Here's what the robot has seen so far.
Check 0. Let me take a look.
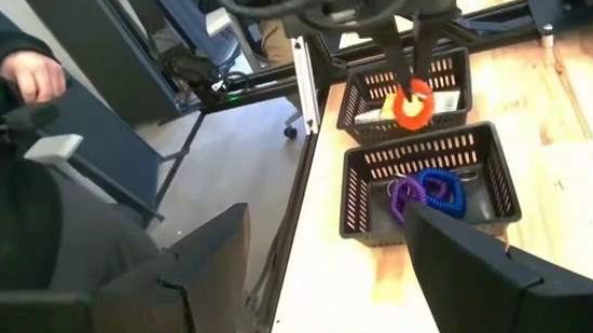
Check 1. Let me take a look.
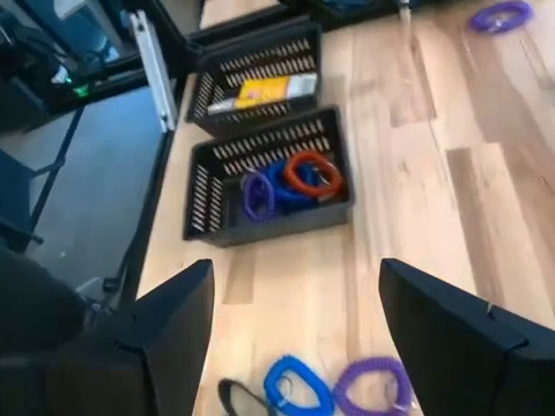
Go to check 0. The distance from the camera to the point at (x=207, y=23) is 127.1cm.
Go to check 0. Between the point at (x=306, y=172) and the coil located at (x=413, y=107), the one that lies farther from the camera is the point at (x=306, y=172).
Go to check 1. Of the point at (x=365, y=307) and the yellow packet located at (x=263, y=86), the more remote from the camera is the yellow packet located at (x=263, y=86).
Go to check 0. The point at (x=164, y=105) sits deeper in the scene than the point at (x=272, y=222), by 116.0cm.
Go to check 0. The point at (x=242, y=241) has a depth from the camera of 9.2cm.
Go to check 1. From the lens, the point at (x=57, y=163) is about 214.8cm away.
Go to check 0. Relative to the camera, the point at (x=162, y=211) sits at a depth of 206.5cm.
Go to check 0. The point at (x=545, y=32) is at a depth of 42.3cm.
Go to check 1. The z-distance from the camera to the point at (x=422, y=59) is 41.4cm.
